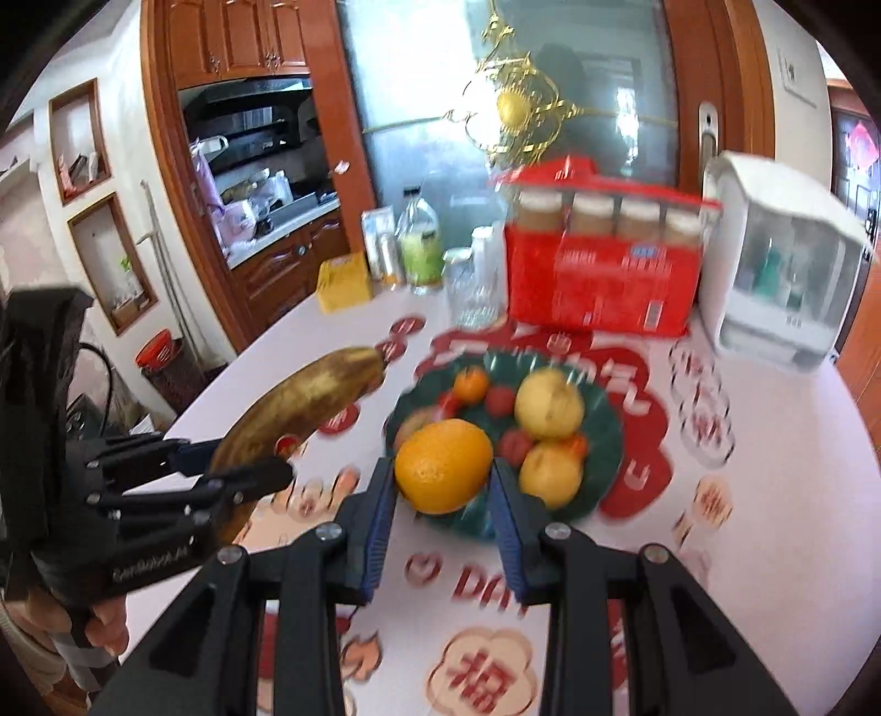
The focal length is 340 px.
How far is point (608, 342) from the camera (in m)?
0.44
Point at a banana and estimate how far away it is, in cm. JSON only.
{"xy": [322, 389], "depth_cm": 16.2}
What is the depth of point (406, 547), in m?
0.27
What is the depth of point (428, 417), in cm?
30.2
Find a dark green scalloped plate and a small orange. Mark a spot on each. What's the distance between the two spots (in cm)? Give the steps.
Dark green scalloped plate: at (506, 369), depth ~ 39.9 cm
Small orange: at (472, 381), depth ~ 36.8 cm
Offset across the image ~ 4.6 cm
Depth offset = 39.9 - 36.8 = 3.1 cm
Straight-line distance = sqrt(offset across the image**2 + depth offset**2) = sqrt(4.6**2 + 3.1**2) = 5.5 cm
